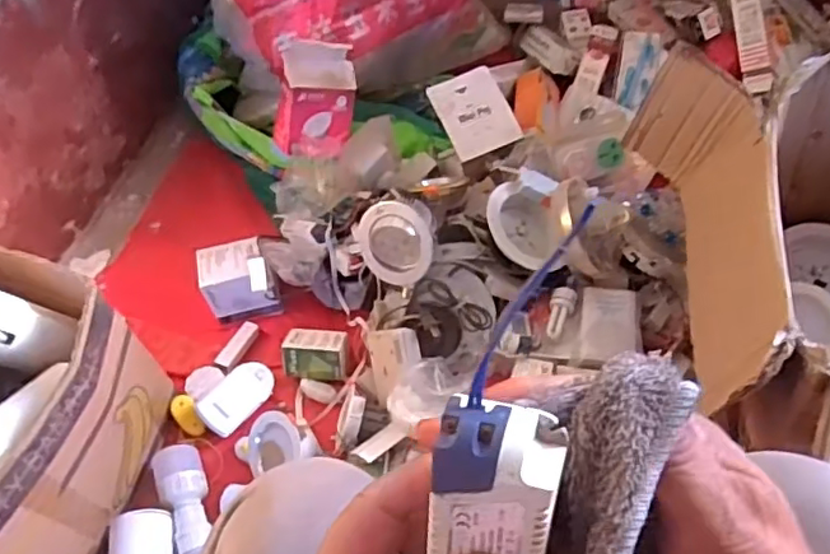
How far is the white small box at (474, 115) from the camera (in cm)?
104.1
